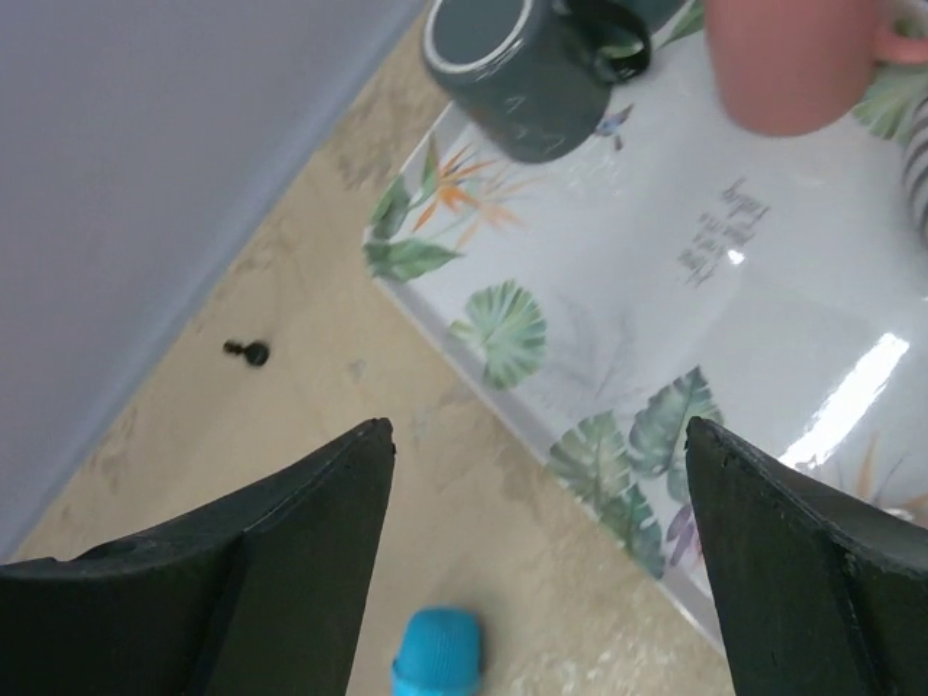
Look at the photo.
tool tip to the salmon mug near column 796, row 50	24.1 centimeters
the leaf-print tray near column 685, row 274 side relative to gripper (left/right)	Right
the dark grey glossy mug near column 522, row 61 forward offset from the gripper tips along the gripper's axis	25.8 centimeters
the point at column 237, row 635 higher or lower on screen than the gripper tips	Lower
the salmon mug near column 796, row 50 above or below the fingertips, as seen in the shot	Above
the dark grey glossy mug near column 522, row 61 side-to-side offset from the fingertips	0.7 centimeters to the left
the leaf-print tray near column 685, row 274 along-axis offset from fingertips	18.9 centimeters
